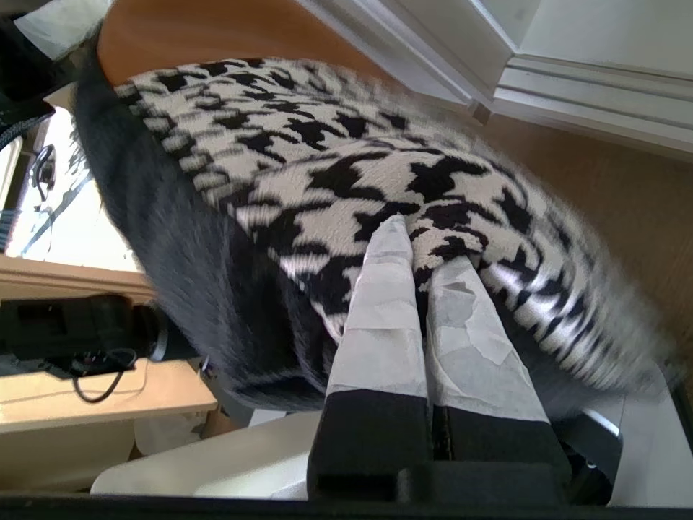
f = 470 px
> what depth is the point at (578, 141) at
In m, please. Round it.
0.85 m
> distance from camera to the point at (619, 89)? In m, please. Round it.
0.71 m
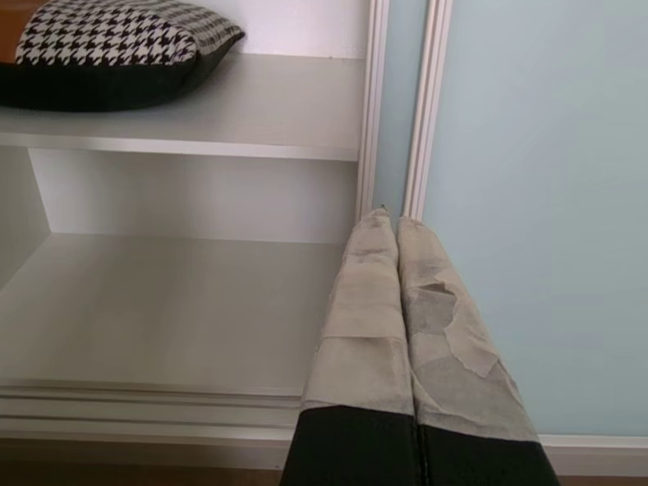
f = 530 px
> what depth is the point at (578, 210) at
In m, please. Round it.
0.59 m
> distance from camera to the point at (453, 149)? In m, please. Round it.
0.56 m
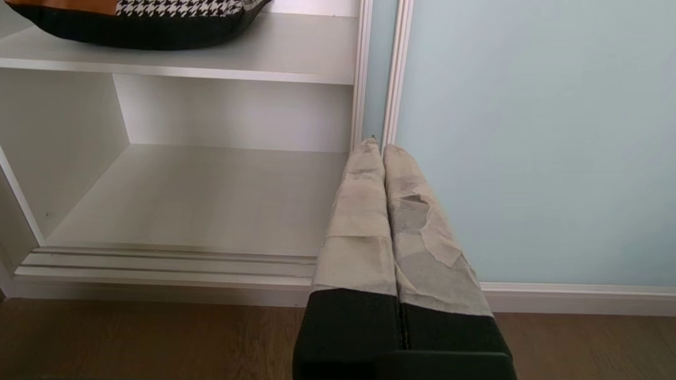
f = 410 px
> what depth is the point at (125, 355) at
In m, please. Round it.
0.82 m
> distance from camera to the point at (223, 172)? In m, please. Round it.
1.18 m
